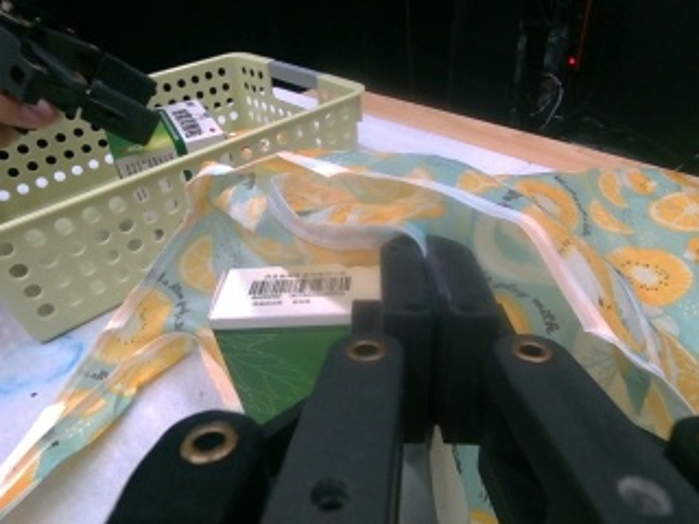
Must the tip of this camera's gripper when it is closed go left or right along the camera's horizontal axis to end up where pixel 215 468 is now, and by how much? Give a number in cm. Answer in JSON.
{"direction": "left", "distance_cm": 3.2}

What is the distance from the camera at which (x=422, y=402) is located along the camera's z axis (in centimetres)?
8.2

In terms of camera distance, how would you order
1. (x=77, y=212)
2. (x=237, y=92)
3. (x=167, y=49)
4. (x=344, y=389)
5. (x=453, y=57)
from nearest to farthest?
(x=344, y=389), (x=77, y=212), (x=237, y=92), (x=167, y=49), (x=453, y=57)

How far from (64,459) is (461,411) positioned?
0.758 ft

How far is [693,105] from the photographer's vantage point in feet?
4.616

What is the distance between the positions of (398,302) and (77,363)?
0.873 ft

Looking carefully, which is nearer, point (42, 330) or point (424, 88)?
point (42, 330)

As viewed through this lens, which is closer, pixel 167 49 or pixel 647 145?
pixel 167 49

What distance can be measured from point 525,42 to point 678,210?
159.5cm

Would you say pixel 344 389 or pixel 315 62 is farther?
pixel 315 62

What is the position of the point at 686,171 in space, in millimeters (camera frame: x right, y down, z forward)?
(1122, -302, 1490)

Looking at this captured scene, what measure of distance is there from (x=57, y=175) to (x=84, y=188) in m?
0.023

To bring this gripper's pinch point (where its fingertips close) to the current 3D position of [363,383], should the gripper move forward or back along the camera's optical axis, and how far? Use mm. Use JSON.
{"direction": "back", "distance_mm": 46}

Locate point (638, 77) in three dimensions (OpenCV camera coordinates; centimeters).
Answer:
(100.2, -63.9, 156.4)

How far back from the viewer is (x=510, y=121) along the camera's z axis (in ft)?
5.394

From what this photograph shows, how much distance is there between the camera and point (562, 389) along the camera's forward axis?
6.1 cm

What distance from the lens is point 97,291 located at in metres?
0.306

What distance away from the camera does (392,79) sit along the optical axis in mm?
1501

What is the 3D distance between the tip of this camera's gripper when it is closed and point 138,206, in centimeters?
23.8

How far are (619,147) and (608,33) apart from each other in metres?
0.407

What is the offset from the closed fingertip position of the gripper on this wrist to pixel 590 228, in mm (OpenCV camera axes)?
(142, -31, 189)

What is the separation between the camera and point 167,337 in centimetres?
27.1

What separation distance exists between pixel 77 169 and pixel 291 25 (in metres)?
1.007

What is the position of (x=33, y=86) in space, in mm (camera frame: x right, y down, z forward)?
(-167, -94, 263)

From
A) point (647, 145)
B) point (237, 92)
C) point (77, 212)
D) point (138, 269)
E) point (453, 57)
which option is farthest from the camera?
point (647, 145)

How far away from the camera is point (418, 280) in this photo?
93mm

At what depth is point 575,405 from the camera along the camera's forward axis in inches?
2.30
